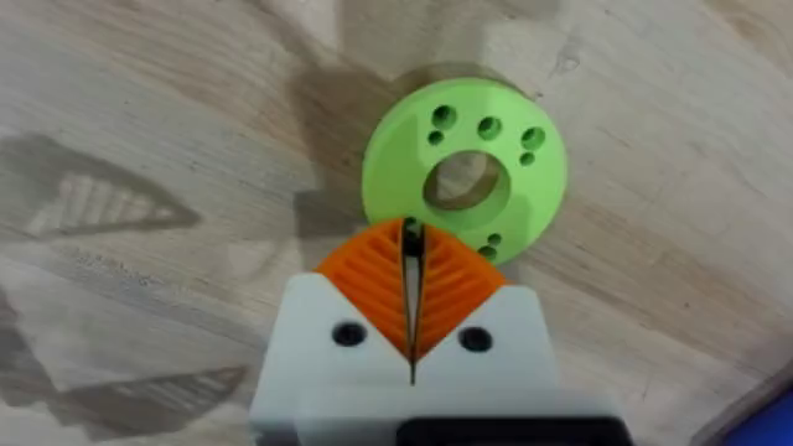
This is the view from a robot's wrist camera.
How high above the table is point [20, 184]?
0.0 in

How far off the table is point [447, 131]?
0.6 in

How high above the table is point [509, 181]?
0.6 in

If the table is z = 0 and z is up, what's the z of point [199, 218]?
0.0 in

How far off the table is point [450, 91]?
0.7 in

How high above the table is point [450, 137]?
0.7 in

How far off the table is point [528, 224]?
0.6 in

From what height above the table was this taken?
7.9 in

